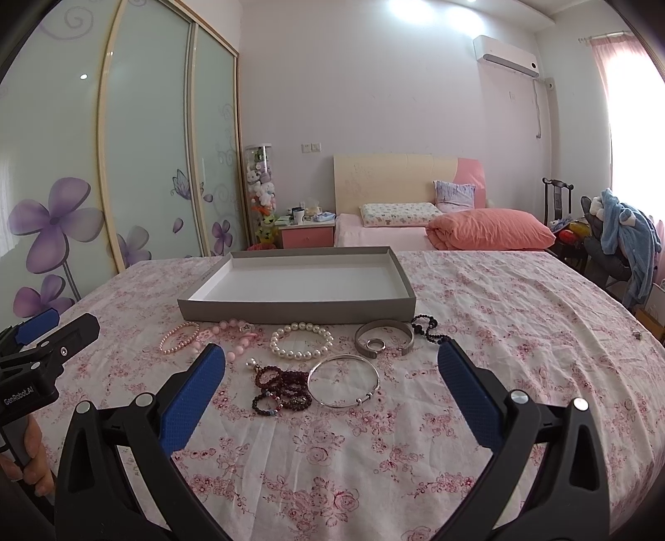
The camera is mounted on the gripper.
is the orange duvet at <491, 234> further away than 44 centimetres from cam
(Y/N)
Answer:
Y
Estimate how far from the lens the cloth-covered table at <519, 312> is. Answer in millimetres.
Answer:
296 millimetres.
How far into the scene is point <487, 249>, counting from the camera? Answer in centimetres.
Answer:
That's 111.5 centimetres.
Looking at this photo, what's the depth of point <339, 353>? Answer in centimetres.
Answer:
The depth is 26.5 centimetres.
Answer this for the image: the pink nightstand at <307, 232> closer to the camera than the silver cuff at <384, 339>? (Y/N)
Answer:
N
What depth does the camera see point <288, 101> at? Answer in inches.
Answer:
Close to 77.7 inches.
